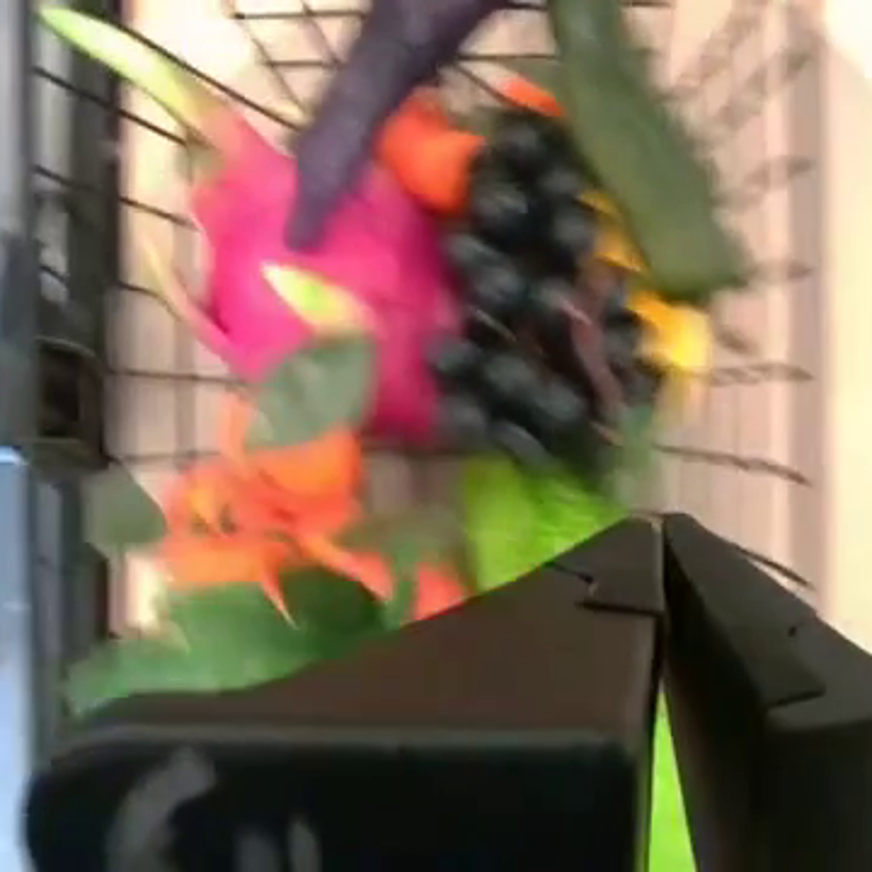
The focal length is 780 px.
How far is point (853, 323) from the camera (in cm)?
32.9
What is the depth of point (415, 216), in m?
0.254
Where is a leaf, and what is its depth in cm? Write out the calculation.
Pixel: (316, 391)
Endpoints: (255, 395), (373, 384)
Apparent span = sqrt((373 - 255)**2 + (395 - 384)**2) = 119 px
Actual span ~ 3.3 cm
Depth = focal length * actual span / apparent span = 780 * 3.3 / 119 = 21.6 cm
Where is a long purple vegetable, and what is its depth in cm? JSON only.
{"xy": [386, 52], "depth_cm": 21.0}
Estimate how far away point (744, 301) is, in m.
0.331
